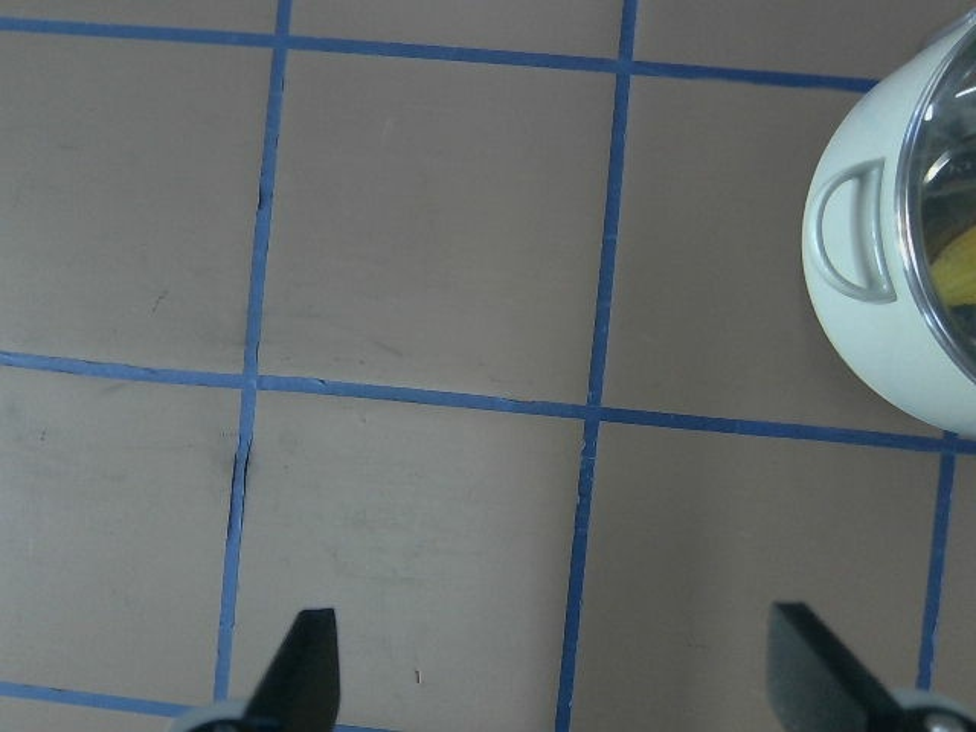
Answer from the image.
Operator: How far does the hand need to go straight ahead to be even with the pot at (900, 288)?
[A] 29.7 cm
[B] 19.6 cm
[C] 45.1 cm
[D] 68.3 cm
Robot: B
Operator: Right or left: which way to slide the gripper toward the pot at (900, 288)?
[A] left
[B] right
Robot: B
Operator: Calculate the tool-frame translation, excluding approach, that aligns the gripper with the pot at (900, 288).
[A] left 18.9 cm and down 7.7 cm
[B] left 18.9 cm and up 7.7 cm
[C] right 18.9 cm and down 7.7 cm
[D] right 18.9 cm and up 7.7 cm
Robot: D
